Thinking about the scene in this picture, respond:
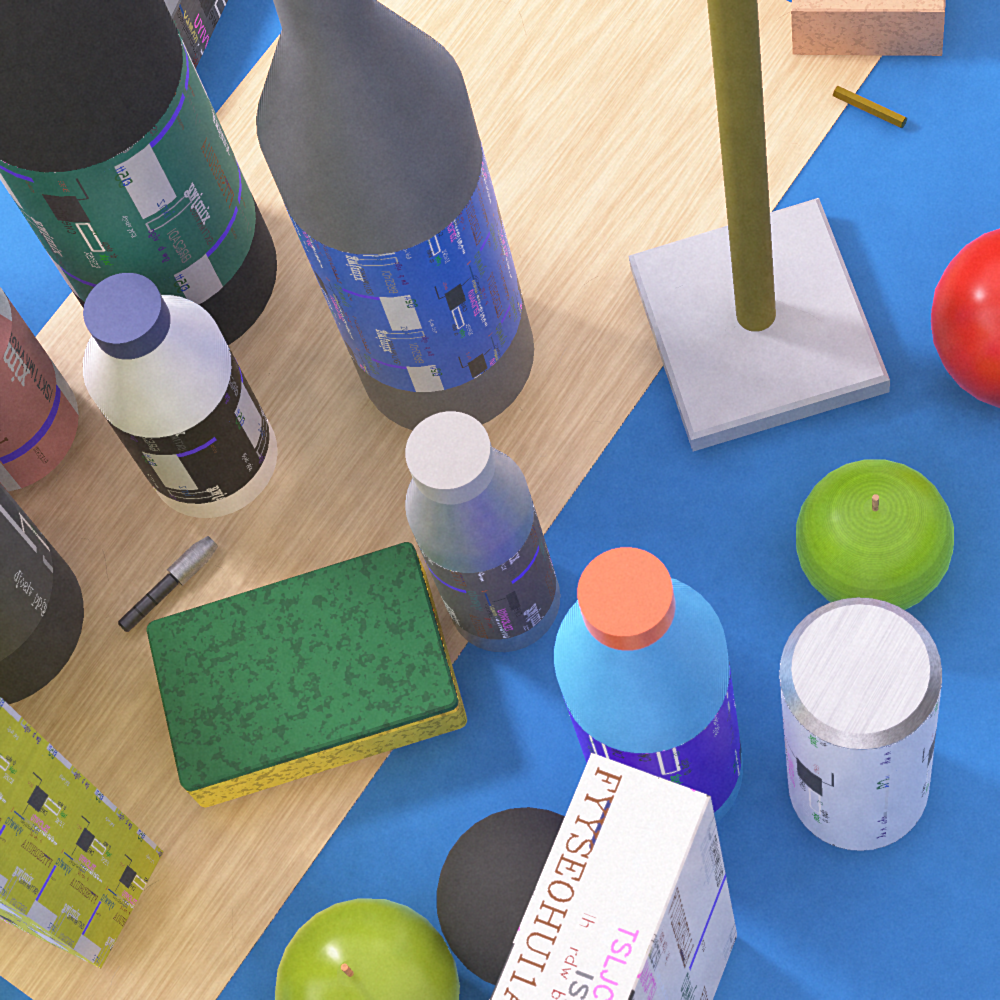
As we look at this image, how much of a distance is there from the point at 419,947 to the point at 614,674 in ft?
0.48

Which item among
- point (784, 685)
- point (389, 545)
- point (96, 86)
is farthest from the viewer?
point (389, 545)

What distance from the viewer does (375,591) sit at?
2.887ft

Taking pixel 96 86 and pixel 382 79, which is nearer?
pixel 382 79

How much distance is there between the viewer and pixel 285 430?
3.111ft

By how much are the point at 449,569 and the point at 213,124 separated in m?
0.21

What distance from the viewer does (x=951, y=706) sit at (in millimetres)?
859

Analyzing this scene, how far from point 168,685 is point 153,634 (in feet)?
0.08

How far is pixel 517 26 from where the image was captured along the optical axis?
1017 millimetres

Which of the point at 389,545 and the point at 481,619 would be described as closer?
the point at 481,619

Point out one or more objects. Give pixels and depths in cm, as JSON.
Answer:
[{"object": "bottle", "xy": [650, 676], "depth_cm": 71.7}]

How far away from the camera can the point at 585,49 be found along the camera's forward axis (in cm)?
100.6

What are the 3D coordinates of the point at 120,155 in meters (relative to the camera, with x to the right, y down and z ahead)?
(-0.142, -0.129, 0.830)

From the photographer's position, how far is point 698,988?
0.78 metres

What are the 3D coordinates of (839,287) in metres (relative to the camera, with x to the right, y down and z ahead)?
(0.141, -0.088, 0.922)

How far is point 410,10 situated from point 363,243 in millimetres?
271

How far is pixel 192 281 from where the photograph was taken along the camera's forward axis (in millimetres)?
917

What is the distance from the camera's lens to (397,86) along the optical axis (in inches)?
29.40
